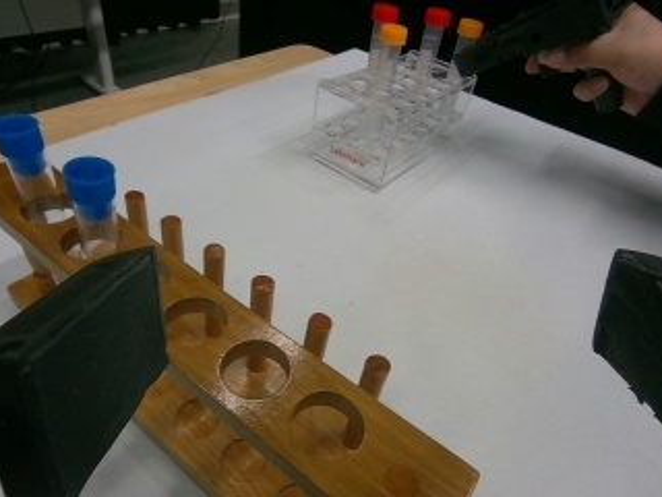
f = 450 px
* **closer to viewer the spot at (32, 50) vs the spot at (255, 251):** The spot at (255, 251)
* **the spot at (478, 50) rearward offset from the spot at (478, 427):** 164 mm
* **Distance (the spot at (425, 245), the spot at (478, 50)):** 194 mm
* **measured depth of the spot at (251, 52):** 1557 mm
* **the spot at (425, 245) distance from lens:** 347 mm
